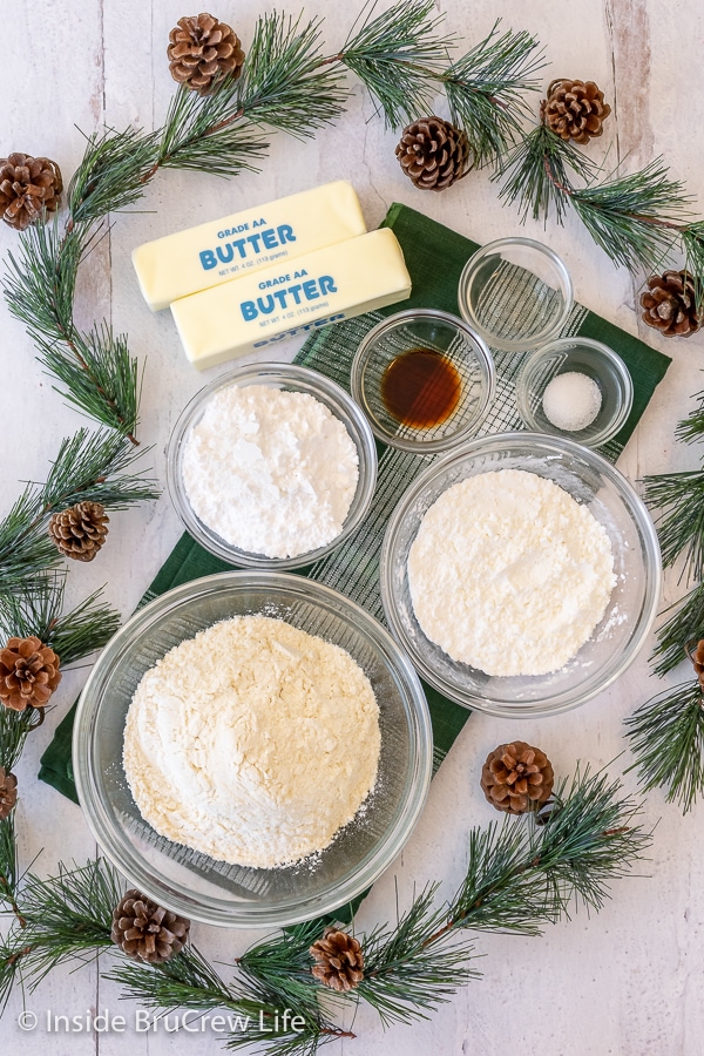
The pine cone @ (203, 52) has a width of 41 millimeters.
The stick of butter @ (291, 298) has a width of 35 millimeters.
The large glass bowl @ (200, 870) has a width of 182 millimeters.
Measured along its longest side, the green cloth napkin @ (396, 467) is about 363 millimeters.
